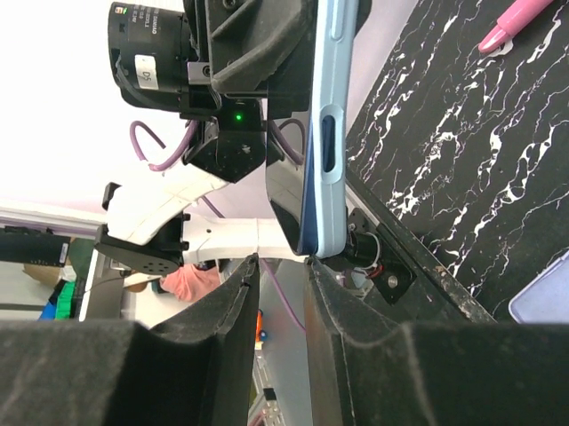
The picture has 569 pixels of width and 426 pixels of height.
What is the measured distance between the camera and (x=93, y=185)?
0.717m

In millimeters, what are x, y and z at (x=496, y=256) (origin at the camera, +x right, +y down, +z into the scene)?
(265, 51, 433)

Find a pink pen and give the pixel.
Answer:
[507, 27]

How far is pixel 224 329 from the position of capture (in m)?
0.072

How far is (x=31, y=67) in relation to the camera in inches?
22.46

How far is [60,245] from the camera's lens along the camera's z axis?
0.862 metres

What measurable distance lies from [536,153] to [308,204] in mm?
414

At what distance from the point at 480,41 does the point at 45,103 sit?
71.8 centimetres

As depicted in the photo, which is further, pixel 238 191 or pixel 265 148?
pixel 238 191

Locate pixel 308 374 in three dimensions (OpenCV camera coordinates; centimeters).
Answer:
(4.9, 33.4, 73.4)

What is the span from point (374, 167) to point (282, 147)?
534 millimetres

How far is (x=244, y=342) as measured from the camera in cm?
9.5

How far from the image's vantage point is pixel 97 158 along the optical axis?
688 millimetres

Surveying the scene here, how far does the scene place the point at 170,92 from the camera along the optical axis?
0.255 meters

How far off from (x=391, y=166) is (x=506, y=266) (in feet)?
0.874

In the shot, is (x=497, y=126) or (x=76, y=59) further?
(x=76, y=59)

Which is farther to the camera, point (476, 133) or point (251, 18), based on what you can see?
point (476, 133)

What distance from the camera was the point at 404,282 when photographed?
551 mm
